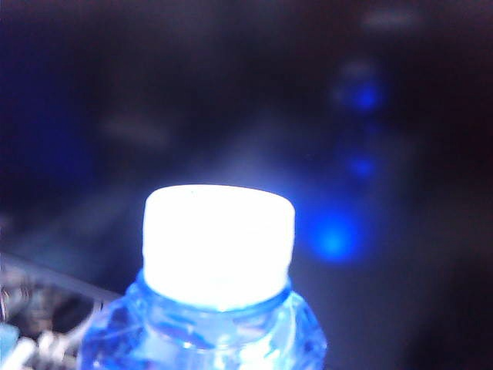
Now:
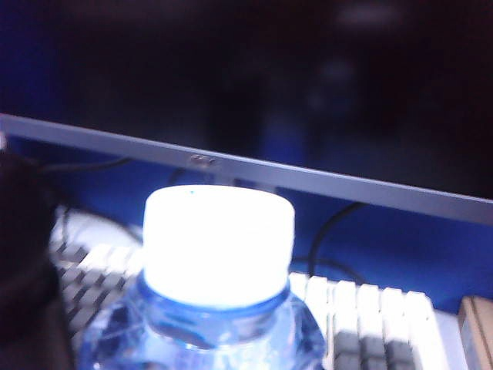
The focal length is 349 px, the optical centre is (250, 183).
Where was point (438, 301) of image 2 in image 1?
out of view
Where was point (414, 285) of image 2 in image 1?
out of view
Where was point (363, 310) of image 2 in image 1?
out of view
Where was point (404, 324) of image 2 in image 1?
out of view
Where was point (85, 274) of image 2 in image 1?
out of view
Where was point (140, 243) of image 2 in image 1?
hidden
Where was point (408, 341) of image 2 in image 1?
out of view
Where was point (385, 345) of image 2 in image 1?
out of view
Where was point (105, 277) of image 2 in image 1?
out of view
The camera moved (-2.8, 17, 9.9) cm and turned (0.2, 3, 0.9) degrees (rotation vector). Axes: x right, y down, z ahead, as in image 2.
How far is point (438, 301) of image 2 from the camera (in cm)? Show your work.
Same point in image 1: out of view, so can't triangulate
Depth by eye: about 37.2 cm
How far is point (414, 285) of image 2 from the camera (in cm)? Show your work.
Same point in image 1: out of view, so can't triangulate
Depth by eye: about 37.4 cm
